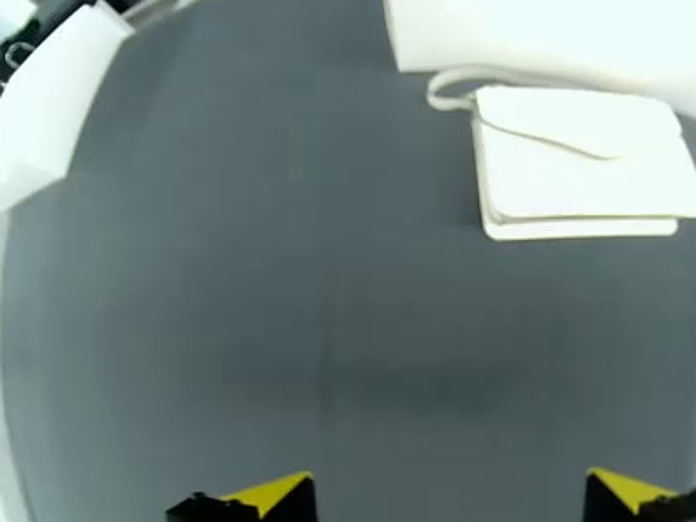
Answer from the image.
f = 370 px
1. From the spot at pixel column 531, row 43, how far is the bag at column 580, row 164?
0.149 m
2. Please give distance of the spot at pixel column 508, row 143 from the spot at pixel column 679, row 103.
0.259 m
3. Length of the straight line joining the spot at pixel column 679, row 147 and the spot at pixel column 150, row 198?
0.570 m
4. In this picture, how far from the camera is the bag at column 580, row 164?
0.244 m
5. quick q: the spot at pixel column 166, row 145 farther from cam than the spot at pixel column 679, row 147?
yep
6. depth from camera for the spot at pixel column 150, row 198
0.428 m
